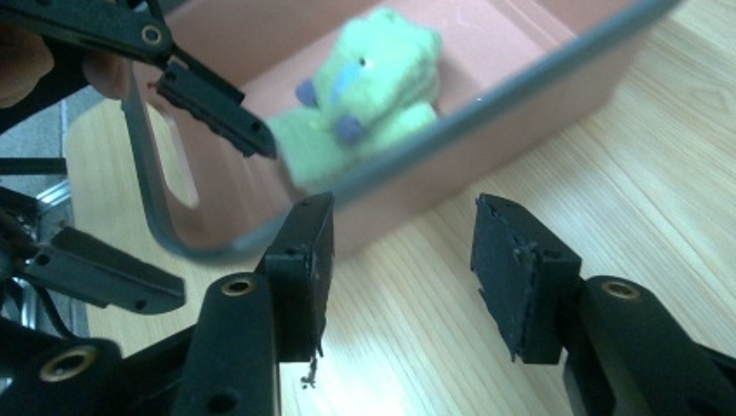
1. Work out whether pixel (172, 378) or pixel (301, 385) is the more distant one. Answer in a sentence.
From the camera's viewpoint, the farther of pixel (172, 378) and pixel (301, 385) is pixel (301, 385).
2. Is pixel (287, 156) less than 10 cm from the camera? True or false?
false
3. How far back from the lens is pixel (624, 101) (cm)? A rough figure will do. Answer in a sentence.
From where the picture was taken, pixel (624, 101) is about 22 cm away.
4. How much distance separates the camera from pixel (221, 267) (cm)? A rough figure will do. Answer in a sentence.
Relative to the camera, pixel (221, 267) sits at a depth of 16 cm.
